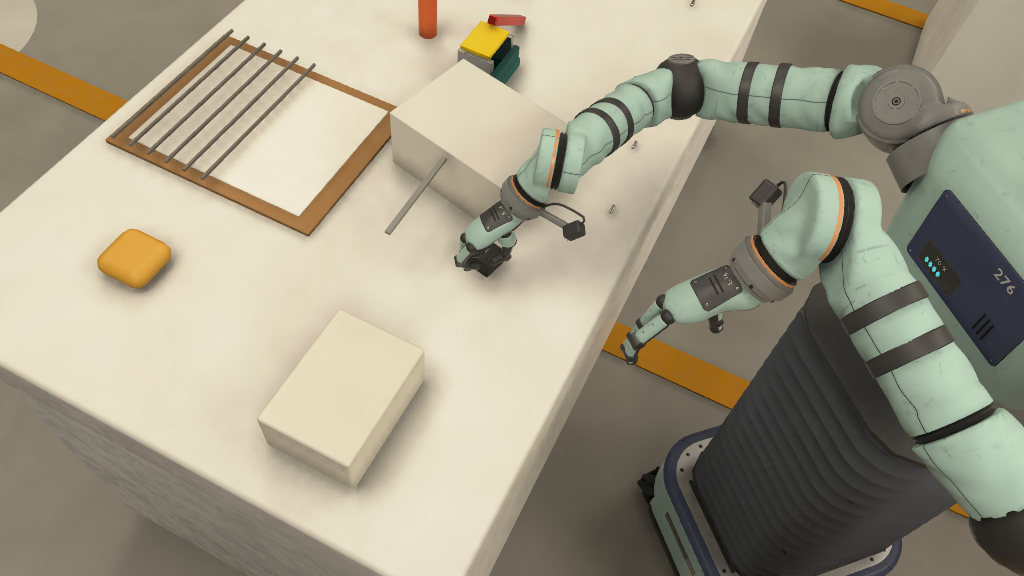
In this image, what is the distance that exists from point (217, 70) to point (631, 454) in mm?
1297

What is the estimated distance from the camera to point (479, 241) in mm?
1075

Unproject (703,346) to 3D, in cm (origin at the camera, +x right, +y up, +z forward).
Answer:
(52.6, -16.1, 221.5)

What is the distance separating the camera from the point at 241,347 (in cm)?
109.6

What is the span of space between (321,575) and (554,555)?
723 millimetres

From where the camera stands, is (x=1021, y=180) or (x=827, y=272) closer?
(x=827, y=272)

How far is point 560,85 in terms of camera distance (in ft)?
4.712

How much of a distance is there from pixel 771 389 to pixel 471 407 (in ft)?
1.821

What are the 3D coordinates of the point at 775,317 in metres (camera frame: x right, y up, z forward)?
(0.748, -0.084, 2.288)

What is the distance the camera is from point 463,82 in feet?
4.139

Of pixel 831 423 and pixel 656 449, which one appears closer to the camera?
pixel 831 423

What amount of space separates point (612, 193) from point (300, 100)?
0.543 meters

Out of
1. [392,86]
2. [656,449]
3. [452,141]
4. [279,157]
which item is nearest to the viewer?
[452,141]

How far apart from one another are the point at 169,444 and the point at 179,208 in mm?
385

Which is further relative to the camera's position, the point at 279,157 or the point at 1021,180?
the point at 279,157

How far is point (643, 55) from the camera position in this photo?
1.499 meters

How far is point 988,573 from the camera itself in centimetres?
192.3

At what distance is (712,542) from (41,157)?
2.163 m

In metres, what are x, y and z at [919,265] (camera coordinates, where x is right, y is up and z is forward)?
(0.534, 0.029, 1.057)

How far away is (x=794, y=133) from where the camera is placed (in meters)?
2.713

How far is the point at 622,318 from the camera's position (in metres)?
2.245

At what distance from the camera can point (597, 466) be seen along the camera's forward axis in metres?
1.996

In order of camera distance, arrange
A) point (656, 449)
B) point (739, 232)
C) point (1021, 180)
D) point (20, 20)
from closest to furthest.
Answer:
1. point (1021, 180)
2. point (656, 449)
3. point (739, 232)
4. point (20, 20)
